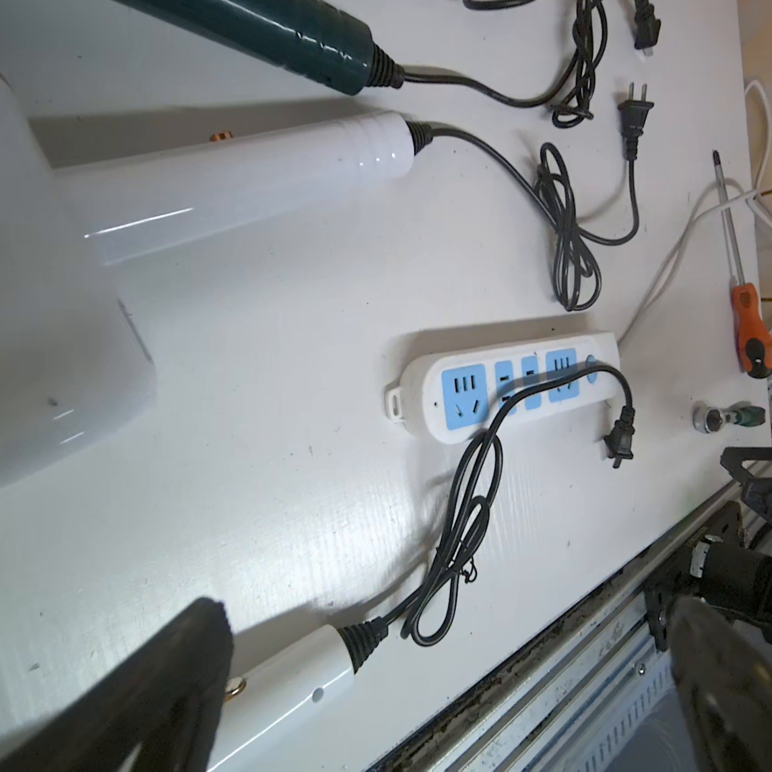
Which way would a fan aimed from the black plug near (623, 430) at the dark green handle near (242, 7) push the air, left or right as seen by the camera?
Answer: Left.
If you slide a sheet of paper up over the printed photo from its bottom edge, which of the black plug near (623, 430) or the dark green handle near (242, 7) gets hidden first?
Answer: The black plug.
If someone pokes the left side of the dark green handle near (242, 7) from the camera's perspective, does it slide farther or closer with respect to the black plug near (623, 430)?
Answer: Closer.
Starting a slow downward pan at the top of the picture, which would a viewer see before the other: the dark green handle near (242, 7) or the black plug near (623, 430)?
Answer: The dark green handle.
To focus on the black plug near (623, 430) instead of the dark green handle near (242, 7), should a photographer set the lens farther or nearer?
Answer: Farther.
Towing the black plug near (623, 430) and the dark green handle near (242, 7) away from the lens together, is the black plug near (623, 430) the trailing one?
Answer: No.
